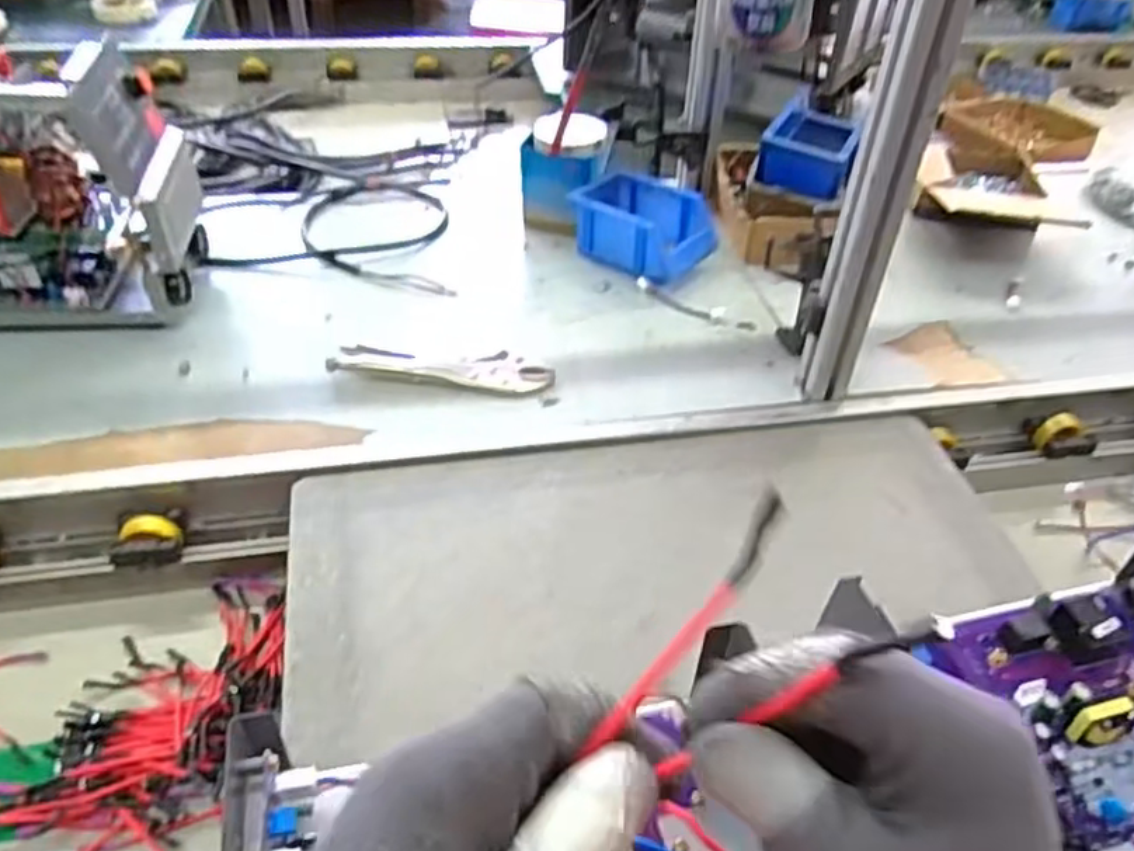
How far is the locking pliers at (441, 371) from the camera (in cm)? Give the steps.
Opposite edges: (330, 356), (555, 380)
Real size across the line of sight ≈ 22.5 cm
Apparent size = √((555 - 330)² + (380 - 356)²) = 226 px
Focal length ≈ 830 px
Depth = focal length × real size / apparent size = 830 × 22.5 / 226 = 82.6 cm
